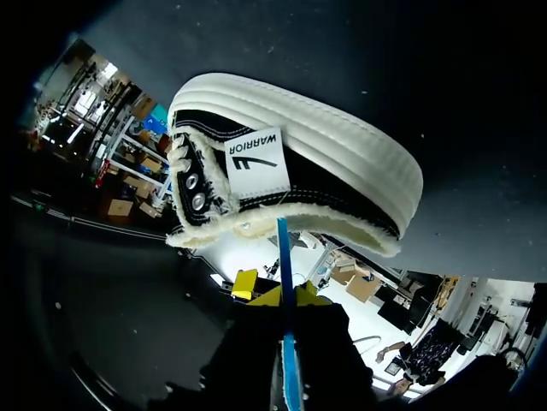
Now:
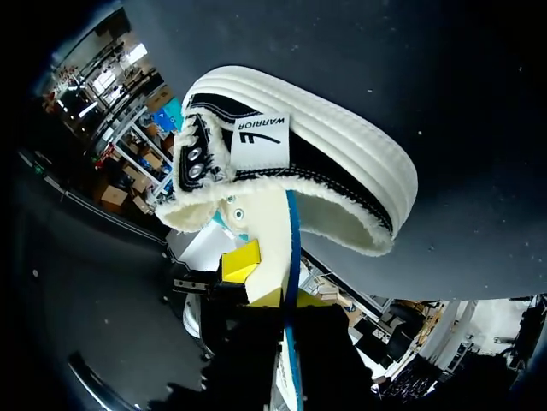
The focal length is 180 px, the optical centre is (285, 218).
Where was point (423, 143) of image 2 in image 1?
[427, 145]
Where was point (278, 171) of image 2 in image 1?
[281, 197]
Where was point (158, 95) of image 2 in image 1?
[143, 102]
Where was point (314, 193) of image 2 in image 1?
[319, 214]
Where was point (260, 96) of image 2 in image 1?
[245, 107]
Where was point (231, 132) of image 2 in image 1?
[223, 153]
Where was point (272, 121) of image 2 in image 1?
[263, 140]
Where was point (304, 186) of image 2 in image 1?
[308, 210]
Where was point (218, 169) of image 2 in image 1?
[221, 200]
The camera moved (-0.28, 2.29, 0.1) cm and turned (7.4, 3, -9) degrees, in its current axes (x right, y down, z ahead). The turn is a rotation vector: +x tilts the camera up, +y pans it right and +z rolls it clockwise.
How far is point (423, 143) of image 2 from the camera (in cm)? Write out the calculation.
Match in image 1: (427, 145)
Lens distortion: too large to triangulate
Depth by eye: about 6.7 cm
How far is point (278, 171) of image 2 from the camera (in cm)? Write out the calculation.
Match in image 1: (281, 197)
Lens distortion: small
With the camera's turn undone = (281, 197) rotated by (-7.4, -3, 9) degrees = (273, 219)
Parallax in y = 219 - 171 = 48 px
Pixels from centre = 219 - 218 = 1 px
Depth = (focal length * move down - pixels from centre * move ahead) / parallax = (180 * 2.29 - 1 * 0.1) / 48 = (412.2 - 0.1) / 48 = 412.1 / 48 = 8.6 cm
